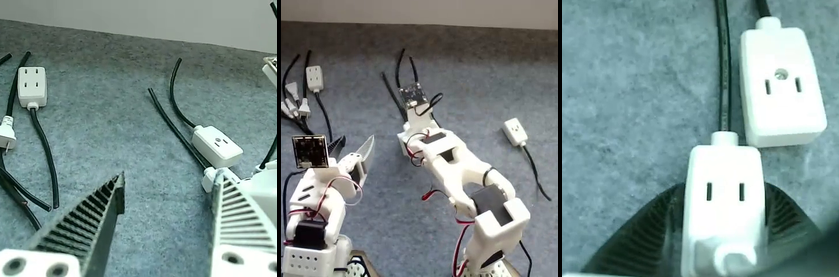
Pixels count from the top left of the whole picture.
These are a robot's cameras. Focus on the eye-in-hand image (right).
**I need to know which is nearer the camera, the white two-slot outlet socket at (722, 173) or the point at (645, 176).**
the white two-slot outlet socket at (722, 173)

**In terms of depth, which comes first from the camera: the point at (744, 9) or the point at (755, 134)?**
the point at (755, 134)

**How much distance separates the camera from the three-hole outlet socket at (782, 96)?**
0.098 m

